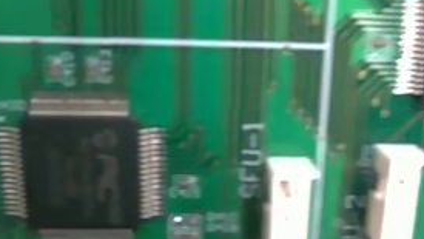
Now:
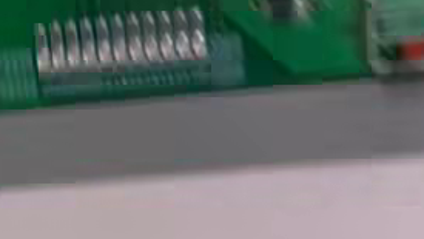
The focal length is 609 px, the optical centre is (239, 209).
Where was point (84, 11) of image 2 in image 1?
out of view
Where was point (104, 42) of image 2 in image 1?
out of view
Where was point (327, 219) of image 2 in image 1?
out of view
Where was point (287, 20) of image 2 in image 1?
out of view
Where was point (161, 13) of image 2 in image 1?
out of view
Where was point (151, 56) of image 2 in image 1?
out of view
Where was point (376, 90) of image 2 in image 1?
out of view
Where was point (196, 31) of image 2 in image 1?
out of view
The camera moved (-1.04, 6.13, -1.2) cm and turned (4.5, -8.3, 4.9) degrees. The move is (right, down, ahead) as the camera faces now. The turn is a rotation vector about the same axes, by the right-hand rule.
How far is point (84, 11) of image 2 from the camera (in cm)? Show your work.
In image 1: out of view, so can't triangulate
Depth ≈ 7.6 cm
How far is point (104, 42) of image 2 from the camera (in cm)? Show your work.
In image 1: out of view, so can't triangulate
Depth ≈ 7.7 cm
